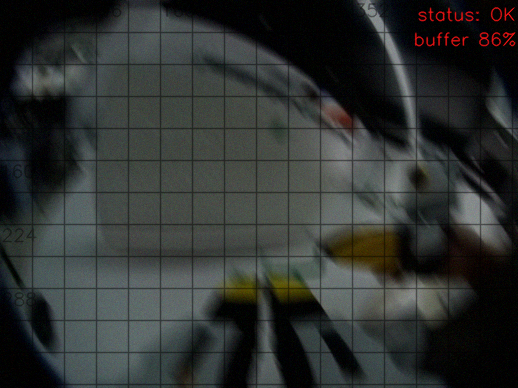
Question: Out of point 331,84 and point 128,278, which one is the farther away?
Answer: Point 331,84 sits farther back.

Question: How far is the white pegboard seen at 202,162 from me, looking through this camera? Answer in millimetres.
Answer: That's 320 millimeters.

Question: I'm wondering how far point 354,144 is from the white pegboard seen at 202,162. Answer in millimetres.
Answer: 5182 millimeters

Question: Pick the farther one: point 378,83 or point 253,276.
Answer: My answer is point 378,83.

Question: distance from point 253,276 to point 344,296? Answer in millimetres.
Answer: About 270 millimeters apart.

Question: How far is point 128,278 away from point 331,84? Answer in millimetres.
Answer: The distance is about 4041 millimeters.

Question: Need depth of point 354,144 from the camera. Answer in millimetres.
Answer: 4373 millimeters, roughly.

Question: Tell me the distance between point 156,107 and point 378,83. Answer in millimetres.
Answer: Just about 3522 millimeters.

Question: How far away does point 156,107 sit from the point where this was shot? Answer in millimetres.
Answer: About 220 millimeters from the camera.

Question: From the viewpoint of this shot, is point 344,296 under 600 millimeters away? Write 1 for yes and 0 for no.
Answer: 1

